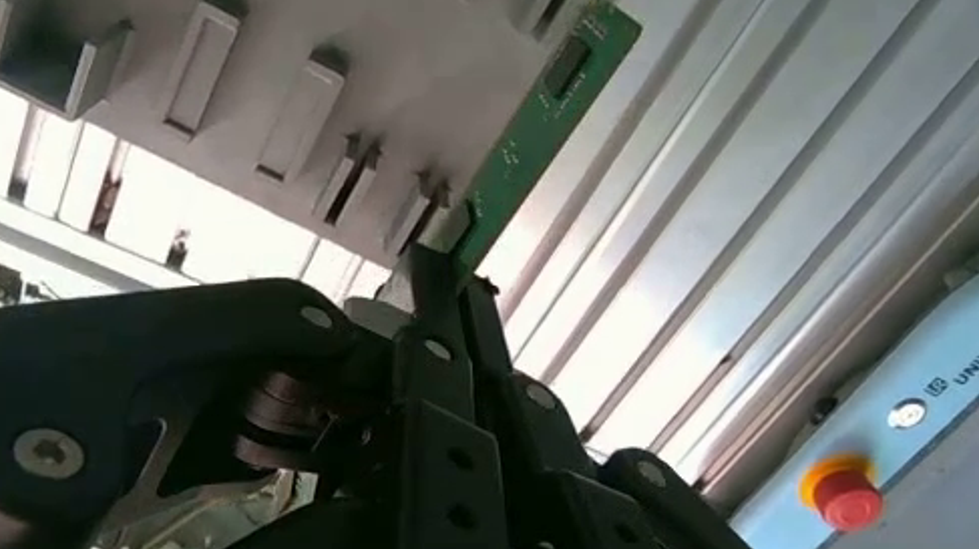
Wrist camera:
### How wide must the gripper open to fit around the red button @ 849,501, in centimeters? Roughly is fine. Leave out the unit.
3

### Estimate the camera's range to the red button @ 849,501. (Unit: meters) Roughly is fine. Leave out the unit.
0.39

